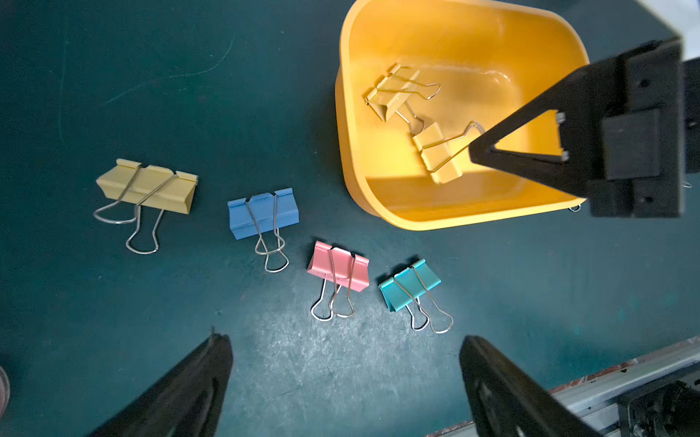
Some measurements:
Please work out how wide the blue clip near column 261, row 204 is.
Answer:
2.9 centimeters.
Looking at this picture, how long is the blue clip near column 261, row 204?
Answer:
5.0 centimeters.
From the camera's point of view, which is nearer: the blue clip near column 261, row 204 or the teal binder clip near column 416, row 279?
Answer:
The blue clip.
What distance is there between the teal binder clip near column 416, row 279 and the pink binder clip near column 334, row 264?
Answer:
8.4 centimeters.
